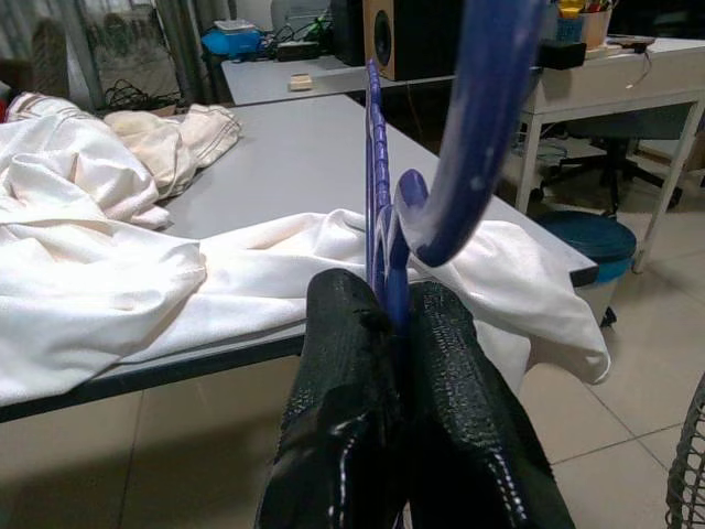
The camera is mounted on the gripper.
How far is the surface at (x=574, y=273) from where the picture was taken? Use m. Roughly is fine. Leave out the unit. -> 0.33
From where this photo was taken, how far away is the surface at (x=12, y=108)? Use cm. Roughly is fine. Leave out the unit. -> 48
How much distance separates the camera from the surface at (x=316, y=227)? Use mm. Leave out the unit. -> 316
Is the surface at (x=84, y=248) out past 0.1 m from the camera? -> yes
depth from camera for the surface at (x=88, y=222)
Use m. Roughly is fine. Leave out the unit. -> 0.31
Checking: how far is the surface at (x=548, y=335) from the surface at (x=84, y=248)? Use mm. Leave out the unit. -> 316
